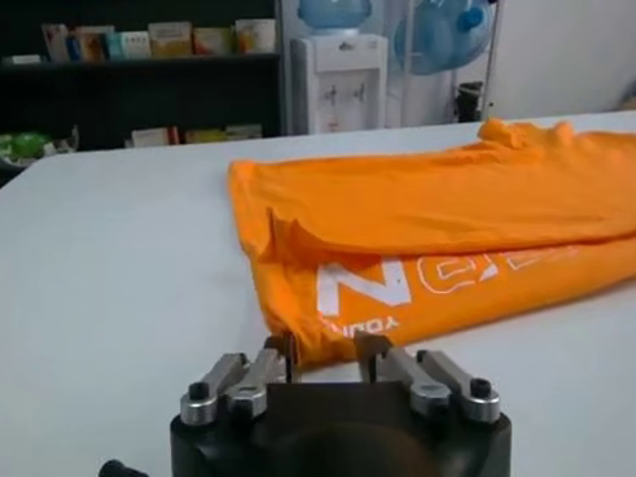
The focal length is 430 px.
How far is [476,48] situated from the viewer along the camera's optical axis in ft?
4.90

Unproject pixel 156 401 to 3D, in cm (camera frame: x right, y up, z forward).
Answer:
(-7.8, -7.8, 20.1)

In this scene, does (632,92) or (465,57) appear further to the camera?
(632,92)

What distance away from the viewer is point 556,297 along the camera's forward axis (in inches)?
10.50

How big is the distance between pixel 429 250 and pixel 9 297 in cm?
29.5

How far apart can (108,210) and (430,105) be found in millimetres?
1813

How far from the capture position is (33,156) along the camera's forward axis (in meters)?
1.49

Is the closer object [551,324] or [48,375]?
[48,375]

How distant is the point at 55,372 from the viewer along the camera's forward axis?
8.58 inches

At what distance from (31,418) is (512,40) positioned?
2.20 meters

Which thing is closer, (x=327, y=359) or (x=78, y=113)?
(x=327, y=359)

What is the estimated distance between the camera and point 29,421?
190 millimetres

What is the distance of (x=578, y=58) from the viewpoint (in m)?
2.02

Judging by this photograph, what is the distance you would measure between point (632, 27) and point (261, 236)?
7.991ft

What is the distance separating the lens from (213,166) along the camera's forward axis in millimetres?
514

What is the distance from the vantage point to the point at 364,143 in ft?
1.92

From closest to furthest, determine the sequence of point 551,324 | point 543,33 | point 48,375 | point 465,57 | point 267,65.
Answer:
1. point 48,375
2. point 551,324
3. point 465,57
4. point 267,65
5. point 543,33

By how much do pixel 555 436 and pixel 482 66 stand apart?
79.95 inches

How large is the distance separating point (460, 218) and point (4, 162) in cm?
168.2

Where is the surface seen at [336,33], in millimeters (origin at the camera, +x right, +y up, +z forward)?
(62, 716, 1503)

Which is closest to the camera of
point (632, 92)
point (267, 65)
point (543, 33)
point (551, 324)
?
point (551, 324)

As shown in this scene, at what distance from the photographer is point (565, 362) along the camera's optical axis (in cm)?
22.2

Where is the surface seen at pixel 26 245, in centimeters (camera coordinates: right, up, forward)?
(-24.3, -0.6, 34.4)
